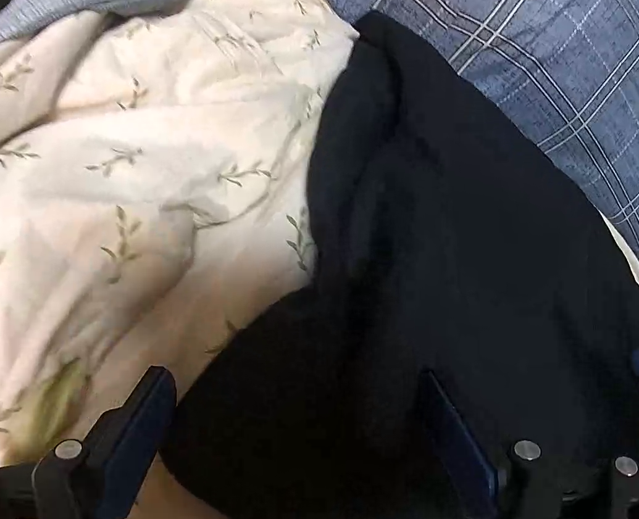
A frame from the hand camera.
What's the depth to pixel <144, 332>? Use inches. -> 4.7 inches.
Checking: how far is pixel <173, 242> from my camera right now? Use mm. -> 132 millimeters.
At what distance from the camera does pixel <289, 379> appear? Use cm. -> 12.7 centimeters.
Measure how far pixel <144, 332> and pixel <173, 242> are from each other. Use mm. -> 34 millimeters.
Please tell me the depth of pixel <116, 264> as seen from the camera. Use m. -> 0.115 meters.
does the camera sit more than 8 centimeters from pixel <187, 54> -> Yes.
